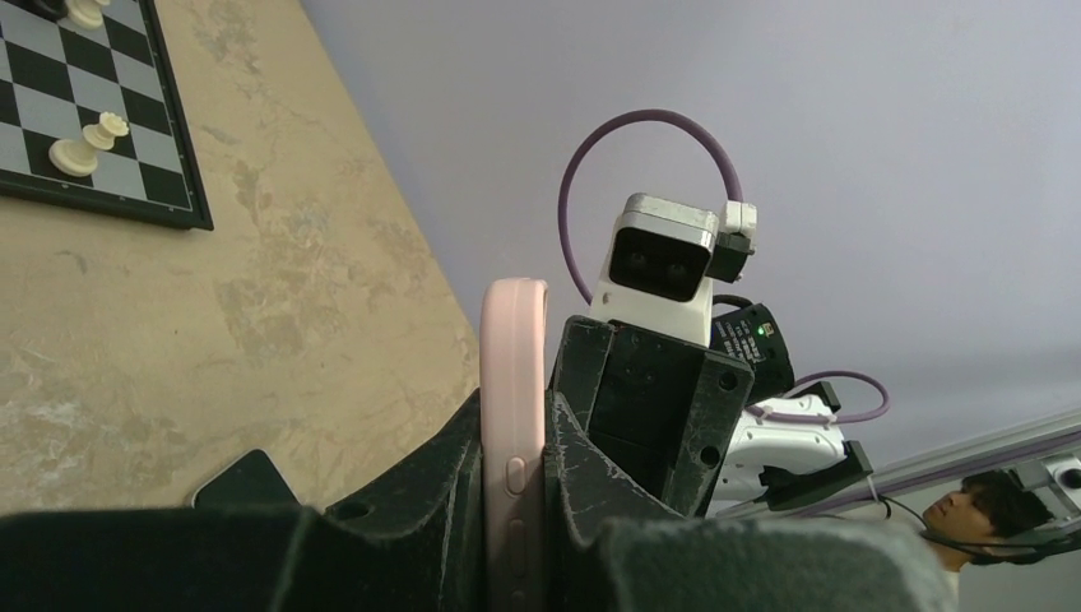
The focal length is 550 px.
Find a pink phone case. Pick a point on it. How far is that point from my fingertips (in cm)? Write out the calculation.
Where the fingertips would meet: at (519, 401), depth ~ 14.8 cm
Pink phone case: at (515, 298), depth ~ 11.1 cm
Forward = object depth - fingertip depth = 11.1 - 14.8 = -3.7 cm
Right of the fingertips ~ 0.1 cm
Down from the fingertips ~ -2.7 cm
Straight-line distance = sqrt(forward**2 + right**2 + down**2) = sqrt((-3.7)**2 + 0.1**2 + (-2.7)**2) = 4.6 cm
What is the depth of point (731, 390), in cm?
22.9
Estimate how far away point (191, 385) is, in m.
0.409
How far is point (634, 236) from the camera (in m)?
0.238
